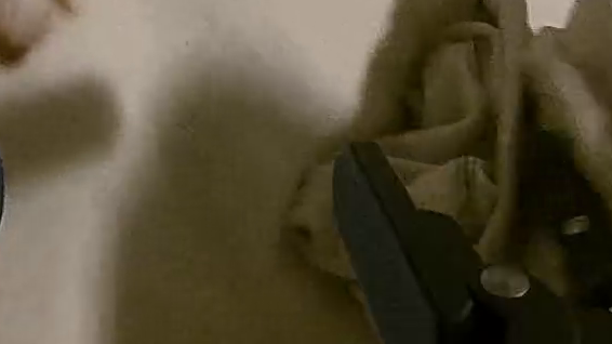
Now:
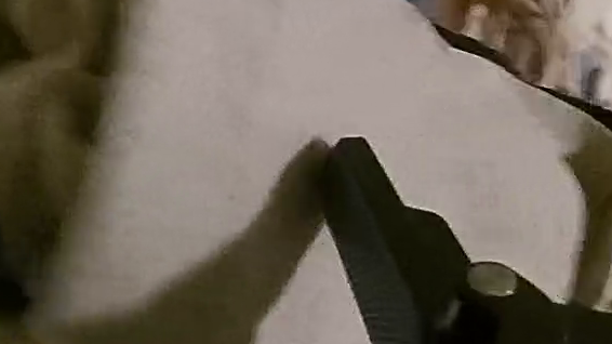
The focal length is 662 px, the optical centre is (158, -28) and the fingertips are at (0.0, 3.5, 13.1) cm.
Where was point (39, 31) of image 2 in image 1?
[434, 114]
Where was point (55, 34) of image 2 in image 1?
[448, 115]
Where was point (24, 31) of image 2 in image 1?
[422, 112]
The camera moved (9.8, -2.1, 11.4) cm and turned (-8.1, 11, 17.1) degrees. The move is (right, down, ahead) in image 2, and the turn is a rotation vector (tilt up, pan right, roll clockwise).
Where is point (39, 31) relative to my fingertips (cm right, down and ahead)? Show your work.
Same point in image 1: (434, 114)
Lens distortion: too large to triangulate
Depth by eye ≈ 11.9 cm
Right of the camera = (x - centre x) * depth / focal length = (39 - 158) * 11.9 / 662 = -2.1 cm
Down from the camera = (y - centre y) * depth / focal length = (31 - (-28)) * 11.9 / 662 = 1.1 cm
From the fingertips = (right, down, depth) - fingertips = (-2.1, 1.1, 11.9) - (0.0, 3.5, 13.1) = (-2.1, -2.4, -1.2) cm
Would the fingertips close on that exact spot? no
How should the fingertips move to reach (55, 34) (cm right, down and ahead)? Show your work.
Same point in image 1: (448, 115)
Lens distortion: too large to triangulate
Depth by eye ≈ 11.7 cm
Right of the camera = (x - centre x) * depth / focal length = (55 - 158) * 11.7 / 662 = -1.8 cm
Down from the camera = (y - centre y) * depth / focal length = (34 - (-28)) * 11.7 / 662 = 1.1 cm
From the fingertips = (right, down, depth) - fingertips = (-1.8, 1.1, 11.7) - (0.0, 3.5, 13.1) = (-1.8, -2.4, -1.4) cm
Would the fingertips close on that exact spot? no
